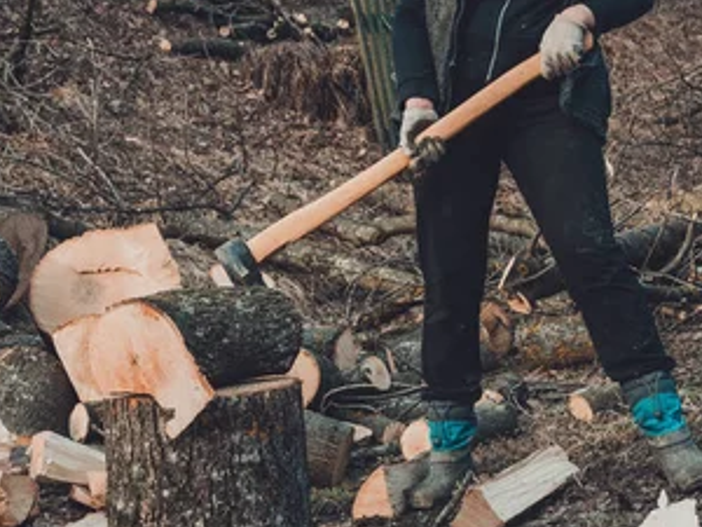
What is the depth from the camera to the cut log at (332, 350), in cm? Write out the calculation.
Edge pixels: (305, 326), (359, 359)
True span across the view: about 25.8 cm
Span in pixels = sqrt((359 - 305)^2 + (359 - 326)^2) = 63 px
Focal length: about 1440 px
Depth = focal length * true span / span in pixels = 1440 * 25.8 / 63 = 589.7 cm
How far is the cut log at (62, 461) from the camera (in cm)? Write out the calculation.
Edge pixels: (28, 452), (105, 466)
True span across the view: about 24.5 cm
Span in pixels = sqrt((105 - 28)^2 + (466 - 452)^2) = 78 px
Depth = focal length * true span / span in pixels = 1440 * 24.5 / 78 = 452.3 cm
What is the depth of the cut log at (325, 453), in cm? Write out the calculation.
Edge pixels: (318, 412), (324, 488)
True span across the view: about 25.7 cm
Span in pixels = sqrt((324 - 318)^2 + (488 - 412)^2) = 76 px
Depth = focal length * true span / span in pixels = 1440 * 25.7 / 76 = 486.9 cm
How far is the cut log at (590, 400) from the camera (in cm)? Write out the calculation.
Edge pixels: (568, 413), (618, 392)
True span across the view: about 19.5 cm
Span in pixels = sqrt((618 - 568)^2 + (413 - 392)^2) = 54 px
Depth = focal length * true span / span in pixels = 1440 * 19.5 / 54 = 520.0 cm
